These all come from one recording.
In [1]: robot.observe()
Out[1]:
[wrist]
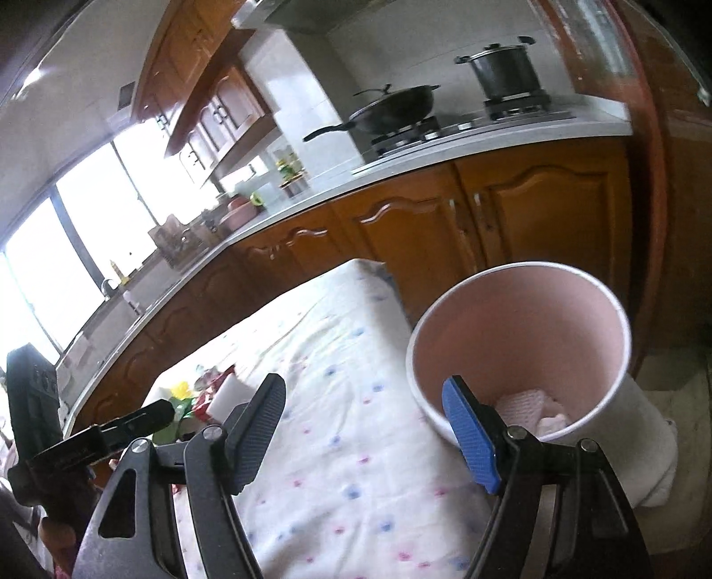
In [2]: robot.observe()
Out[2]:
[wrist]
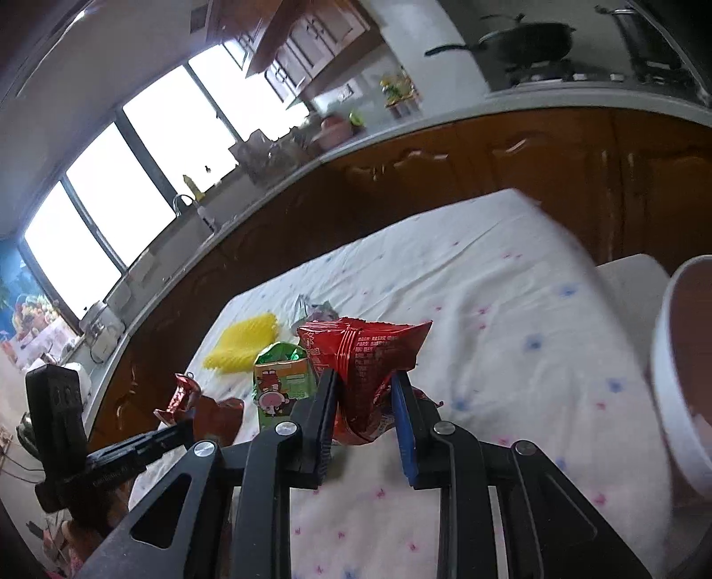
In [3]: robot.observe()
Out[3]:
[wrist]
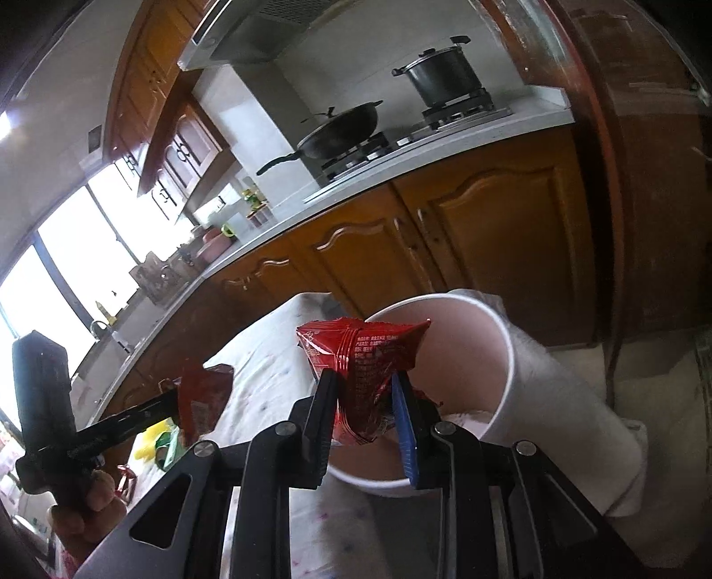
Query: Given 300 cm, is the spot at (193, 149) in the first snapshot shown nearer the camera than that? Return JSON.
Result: {"answer": true}
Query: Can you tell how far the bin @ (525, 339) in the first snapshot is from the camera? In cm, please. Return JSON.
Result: {"answer_cm": 30.3}
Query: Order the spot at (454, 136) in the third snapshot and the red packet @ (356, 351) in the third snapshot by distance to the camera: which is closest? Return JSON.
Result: {"answer": "red packet @ (356, 351) in the third snapshot"}
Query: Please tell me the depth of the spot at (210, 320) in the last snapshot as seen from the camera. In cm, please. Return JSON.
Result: {"answer_cm": 148.2}
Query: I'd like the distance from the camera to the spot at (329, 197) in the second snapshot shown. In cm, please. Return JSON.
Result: {"answer_cm": 141.9}
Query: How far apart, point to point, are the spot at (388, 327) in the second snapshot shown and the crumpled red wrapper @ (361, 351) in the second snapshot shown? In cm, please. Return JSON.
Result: {"answer_cm": 1.9}
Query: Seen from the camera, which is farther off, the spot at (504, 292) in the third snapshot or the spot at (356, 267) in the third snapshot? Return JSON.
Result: {"answer": "spot at (356, 267) in the third snapshot"}
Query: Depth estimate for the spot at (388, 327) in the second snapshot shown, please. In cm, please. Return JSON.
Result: {"answer_cm": 12.7}
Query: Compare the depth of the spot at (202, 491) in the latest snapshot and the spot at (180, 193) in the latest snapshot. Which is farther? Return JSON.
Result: {"answer": "spot at (180, 193) in the latest snapshot"}
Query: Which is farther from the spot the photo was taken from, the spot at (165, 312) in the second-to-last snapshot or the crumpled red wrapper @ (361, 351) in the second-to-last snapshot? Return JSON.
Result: {"answer": "spot at (165, 312) in the second-to-last snapshot"}
